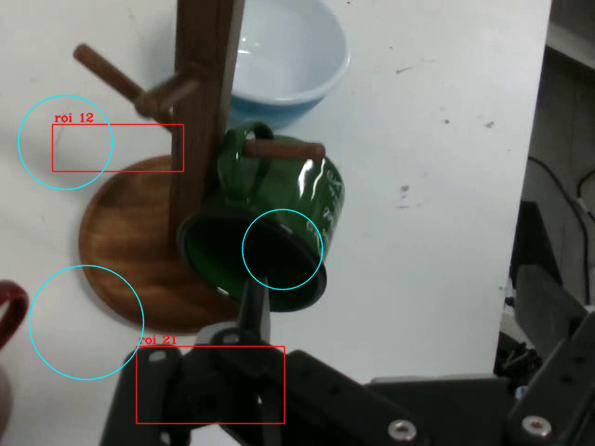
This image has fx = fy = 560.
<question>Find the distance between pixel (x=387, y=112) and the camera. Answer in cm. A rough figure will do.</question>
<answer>55</answer>
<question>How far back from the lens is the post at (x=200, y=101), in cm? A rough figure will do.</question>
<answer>27</answer>
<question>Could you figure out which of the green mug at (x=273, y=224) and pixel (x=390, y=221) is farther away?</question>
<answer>pixel (x=390, y=221)</answer>
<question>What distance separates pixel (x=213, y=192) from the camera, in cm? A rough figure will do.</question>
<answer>33</answer>
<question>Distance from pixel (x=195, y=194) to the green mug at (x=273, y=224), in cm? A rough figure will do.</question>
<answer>7</answer>
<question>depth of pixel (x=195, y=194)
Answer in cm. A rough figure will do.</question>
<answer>34</answer>
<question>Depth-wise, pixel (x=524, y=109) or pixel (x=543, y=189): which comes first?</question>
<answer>pixel (x=524, y=109)</answer>
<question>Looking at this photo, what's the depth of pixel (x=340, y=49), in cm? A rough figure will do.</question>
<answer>48</answer>
